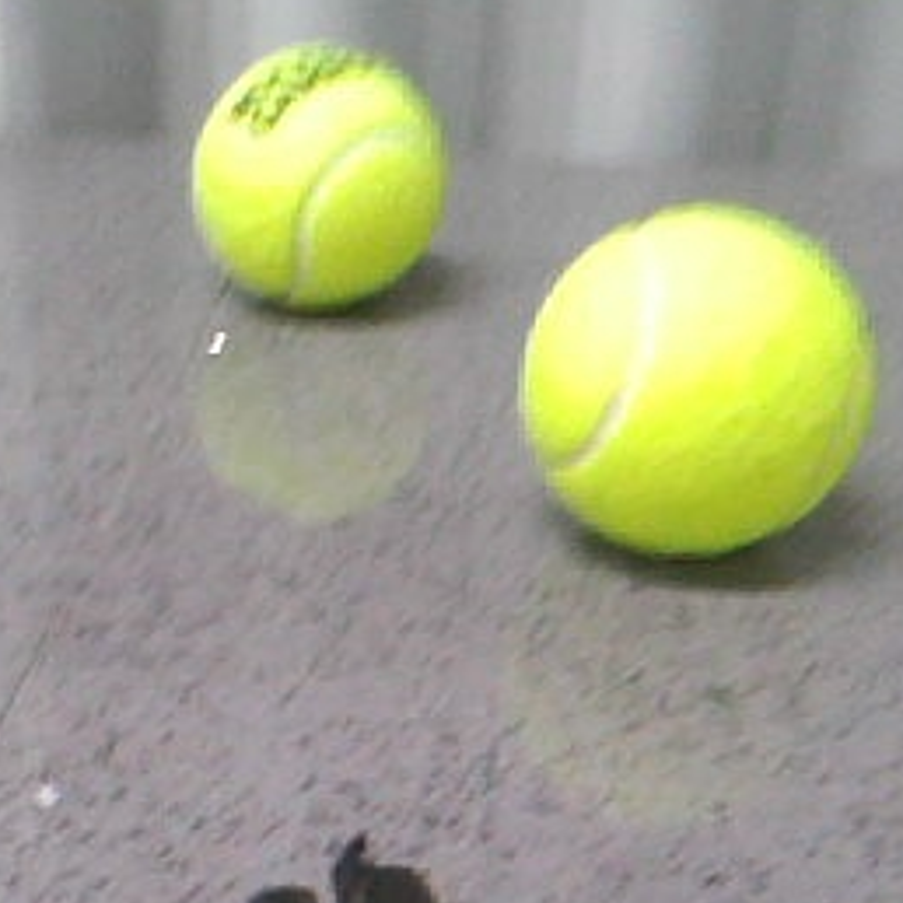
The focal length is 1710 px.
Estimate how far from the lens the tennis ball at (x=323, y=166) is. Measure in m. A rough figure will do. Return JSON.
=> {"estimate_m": 0.43}
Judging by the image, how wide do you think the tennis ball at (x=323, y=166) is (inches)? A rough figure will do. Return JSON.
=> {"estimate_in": 3}
